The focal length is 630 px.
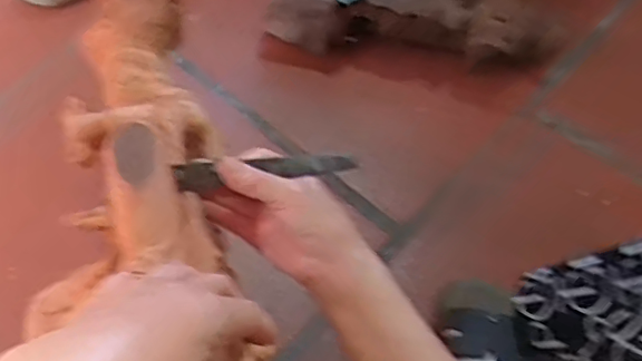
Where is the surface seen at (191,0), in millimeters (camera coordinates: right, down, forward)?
(-183, -251, 883)

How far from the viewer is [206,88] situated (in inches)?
34.22

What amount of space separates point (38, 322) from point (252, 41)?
545 mm

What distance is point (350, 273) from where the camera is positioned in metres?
0.44

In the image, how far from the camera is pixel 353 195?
79.2 cm

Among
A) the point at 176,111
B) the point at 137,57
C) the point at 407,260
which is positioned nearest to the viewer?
the point at 176,111

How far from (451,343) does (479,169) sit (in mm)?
230

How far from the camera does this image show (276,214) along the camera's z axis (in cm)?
45.3

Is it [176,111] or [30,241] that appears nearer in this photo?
[176,111]

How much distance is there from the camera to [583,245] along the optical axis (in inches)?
32.72

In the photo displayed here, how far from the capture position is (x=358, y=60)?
2.922ft

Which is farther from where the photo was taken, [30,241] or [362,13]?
[362,13]

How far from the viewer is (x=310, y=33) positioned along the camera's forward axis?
0.87 meters

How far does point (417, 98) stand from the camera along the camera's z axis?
892 mm

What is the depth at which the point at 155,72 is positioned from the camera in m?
0.61

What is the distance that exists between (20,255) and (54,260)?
0.04 meters

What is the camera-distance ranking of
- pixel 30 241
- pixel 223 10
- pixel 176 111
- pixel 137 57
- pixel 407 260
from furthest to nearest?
pixel 223 10 > pixel 407 260 > pixel 30 241 > pixel 137 57 > pixel 176 111

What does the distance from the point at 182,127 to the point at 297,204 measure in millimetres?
108

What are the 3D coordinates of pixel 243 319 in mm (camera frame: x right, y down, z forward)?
(-39, 71, 315)

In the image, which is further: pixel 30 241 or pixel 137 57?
pixel 30 241

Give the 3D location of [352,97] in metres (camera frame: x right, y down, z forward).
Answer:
(0.040, -0.114, 0.906)

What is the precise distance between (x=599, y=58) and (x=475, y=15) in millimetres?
377

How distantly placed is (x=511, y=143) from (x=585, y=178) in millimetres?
97
